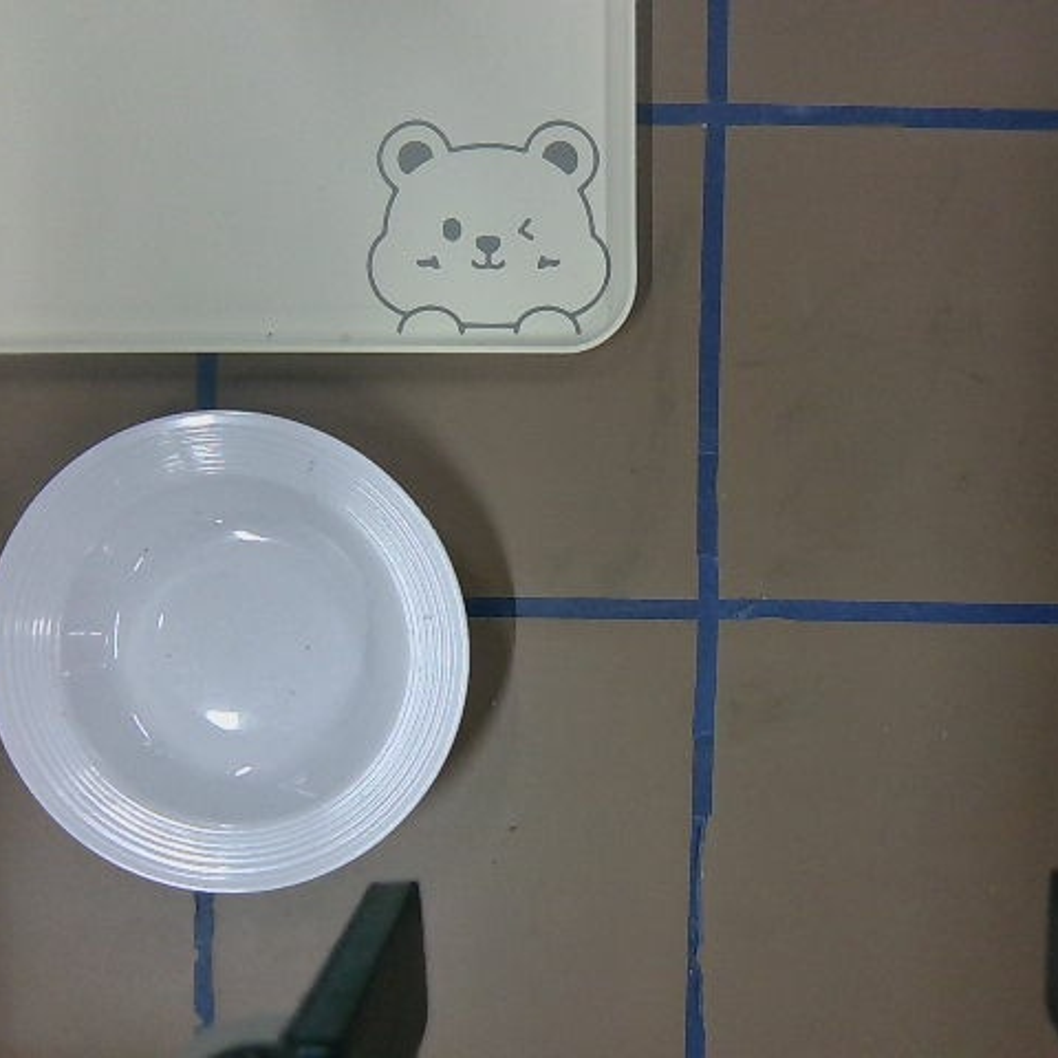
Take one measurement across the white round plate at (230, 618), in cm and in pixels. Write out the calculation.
Physical span ~ 22.3 cm
Opposite edges: (225, 413), (225, 891)
Span in the image = 891 - 413 = 478 px
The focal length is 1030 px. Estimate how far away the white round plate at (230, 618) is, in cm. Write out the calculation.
Depth = focal length * physical span / span in the image = 1030 * 22.3 / 478 = 48.1 cm
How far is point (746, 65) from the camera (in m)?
0.496
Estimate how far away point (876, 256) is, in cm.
50.0
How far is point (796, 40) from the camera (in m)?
0.496
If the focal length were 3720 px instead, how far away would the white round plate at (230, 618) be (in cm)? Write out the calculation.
Depth = focal length * physical span / span in the image = 3720 * 22.3 / 478 = 173.5 cm
